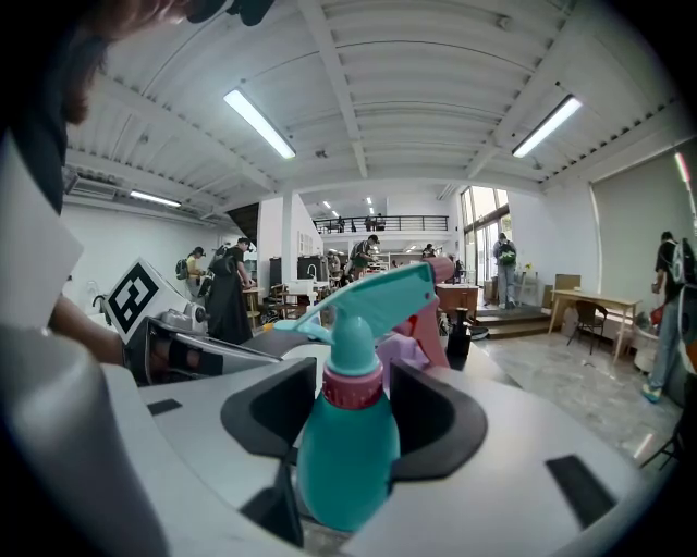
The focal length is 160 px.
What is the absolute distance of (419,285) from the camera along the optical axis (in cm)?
9.2

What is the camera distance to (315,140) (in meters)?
1.905

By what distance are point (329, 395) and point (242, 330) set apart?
54.41 inches

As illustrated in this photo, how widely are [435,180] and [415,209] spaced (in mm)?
2189

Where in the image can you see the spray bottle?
[349,435]

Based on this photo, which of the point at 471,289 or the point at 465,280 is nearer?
the point at 471,289

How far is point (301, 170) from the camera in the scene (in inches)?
103.28

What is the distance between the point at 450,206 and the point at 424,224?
45.31 inches

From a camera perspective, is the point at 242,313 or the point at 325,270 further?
the point at 325,270

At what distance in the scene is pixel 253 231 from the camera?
3707mm

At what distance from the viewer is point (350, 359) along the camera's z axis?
7.7cm

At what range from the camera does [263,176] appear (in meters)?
2.587

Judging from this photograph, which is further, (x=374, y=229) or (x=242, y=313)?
(x=374, y=229)

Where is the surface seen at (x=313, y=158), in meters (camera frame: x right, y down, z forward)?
(-0.633, -1.957, 2.303)

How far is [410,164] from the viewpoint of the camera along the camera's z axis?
2449 millimetres

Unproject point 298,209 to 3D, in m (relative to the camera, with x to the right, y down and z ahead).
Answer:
(-1.119, -1.454, 3.245)

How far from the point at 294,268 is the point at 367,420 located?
325.4 cm

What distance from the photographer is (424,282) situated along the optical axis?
0.092m
